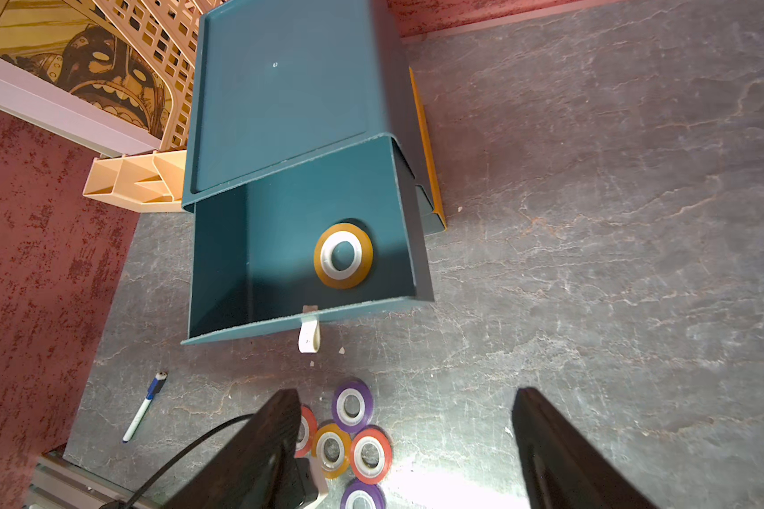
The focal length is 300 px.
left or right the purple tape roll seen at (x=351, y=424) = left
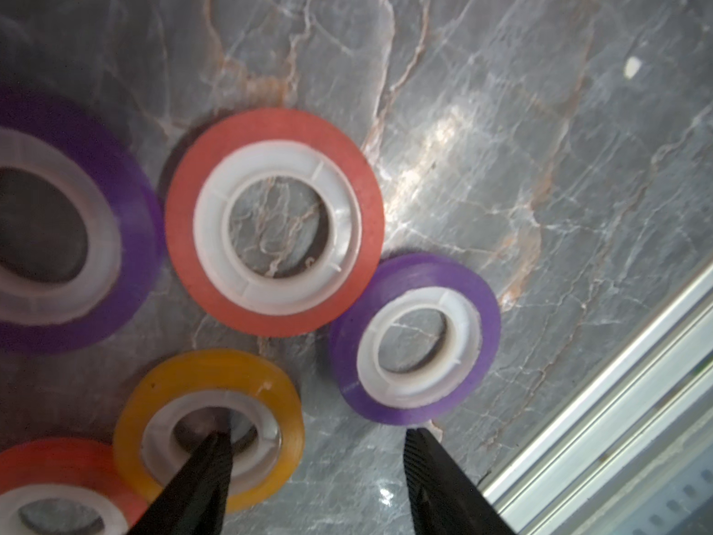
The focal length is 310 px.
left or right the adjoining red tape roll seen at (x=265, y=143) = left
